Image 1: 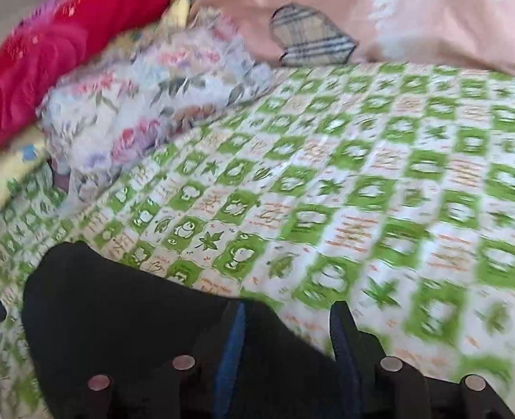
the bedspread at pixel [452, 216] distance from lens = 190 millimeters
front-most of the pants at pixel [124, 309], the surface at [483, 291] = the surface at [483, 291]
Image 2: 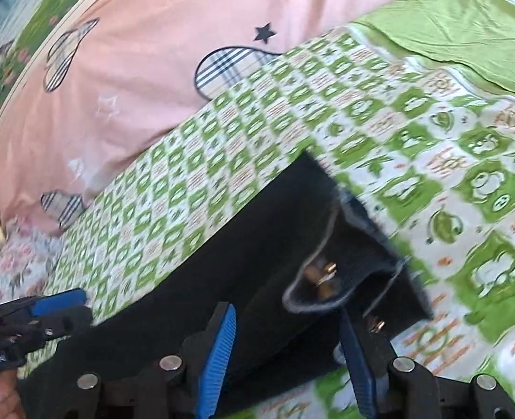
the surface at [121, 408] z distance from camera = 59 millimeters
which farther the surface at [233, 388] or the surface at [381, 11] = the surface at [381, 11]
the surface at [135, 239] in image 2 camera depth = 448 millimeters
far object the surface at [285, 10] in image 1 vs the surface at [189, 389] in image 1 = the surface at [285, 10] in image 1
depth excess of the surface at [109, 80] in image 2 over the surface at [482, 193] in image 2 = 385 millimeters
